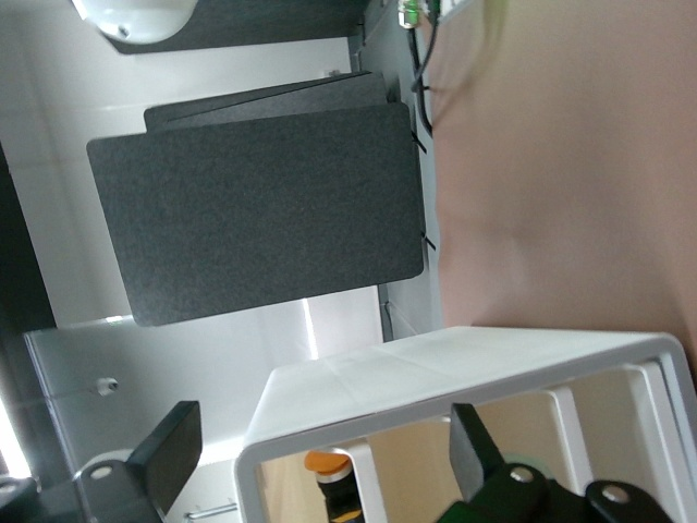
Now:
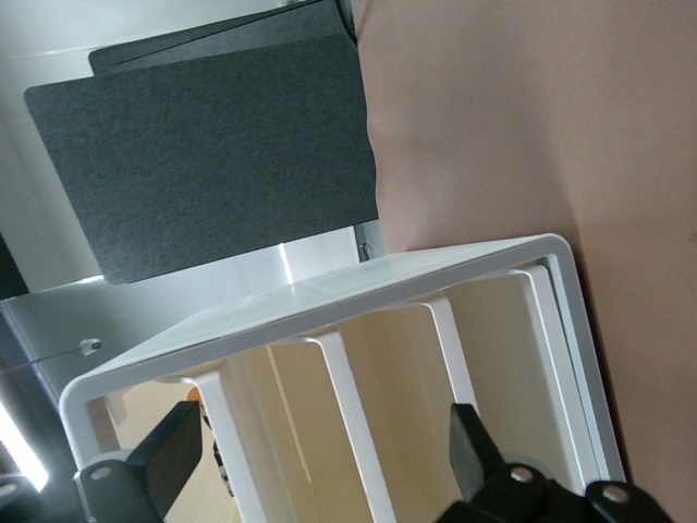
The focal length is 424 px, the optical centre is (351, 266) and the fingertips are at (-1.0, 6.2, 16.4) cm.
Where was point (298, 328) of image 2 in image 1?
[444, 408]
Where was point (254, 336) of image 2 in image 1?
[407, 413]
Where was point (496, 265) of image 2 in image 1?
[615, 360]
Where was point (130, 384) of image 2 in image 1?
[294, 451]
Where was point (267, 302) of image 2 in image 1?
[366, 371]
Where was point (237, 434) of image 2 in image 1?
[384, 508]
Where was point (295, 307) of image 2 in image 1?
[432, 387]
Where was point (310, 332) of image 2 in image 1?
[451, 413]
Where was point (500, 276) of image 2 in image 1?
[616, 369]
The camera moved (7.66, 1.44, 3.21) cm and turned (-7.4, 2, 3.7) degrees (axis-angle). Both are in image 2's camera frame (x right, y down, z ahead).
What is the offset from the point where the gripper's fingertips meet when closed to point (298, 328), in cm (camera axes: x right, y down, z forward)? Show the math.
Match in image 1: (444, 408)
Lens distortion: small
Corrected for the turn = (444, 408) rotated by (7.4, -2, -3.7) degrees = (433, 343)
Disparity in x = 433 − 298 = 135 px
Pixels from centre = 433 − 351 = 82 px
Depth = (focal length × move right − pixels from centre × move ahead) / disparity = (424 × 7.66 − 82 × 3.21) / 135 = (3247.84 − 263.22) / 135 = 2984.62 / 135 = 22.1 cm
Right of the camera = (x − centre x) × depth / focal length = (298 − 351) × 22.1 / 424 = -2.8 cm
Down from the camera = (y − centre y) × depth / focal length = (328 − 266) × 22.1 / 424 = 3.2 cm
From the fingertips = (right, down, depth) − fingertips = (-2.8, 3.2, 22.1) − (-1.0, 6.2, 16.4) = (-1.8, -3.0, 5.7) cm
Between the fingers? no
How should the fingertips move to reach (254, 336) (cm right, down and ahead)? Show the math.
Match in image 1: (407, 413)
Lens distortion: small
Corrected for the turn = (407, 413) rotated by (7.4, -2, -3.7) degrees = (398, 350)
Disparity in x = 398 − 254 = 144 px
Pixels from centre = 398 − 351 = 47 px
Depth = (focal length × move right − pixels from centre × move ahead) / disparity = (424 × 7.66 − 47 × 3.21) / 144 = (3247.84 − 150.87) / 144 = 3096.97 / 144 = 21.5 cm
Right of the camera = (x − centre x) × depth / focal length = (254 − 351) × 21.5 / 424 = -4.9 cm
Down from the camera = (y − centre y) × depth / focal length = (336 − 266) × 21.5 / 424 = 3.5 cm
From the fingertips = (right, down, depth) − fingertips = (-4.9, 3.5, 21.5) − (-1.0, 6.2, 16.4) = (-3.9, -2.7, 5.1) cm
Between the fingers? no
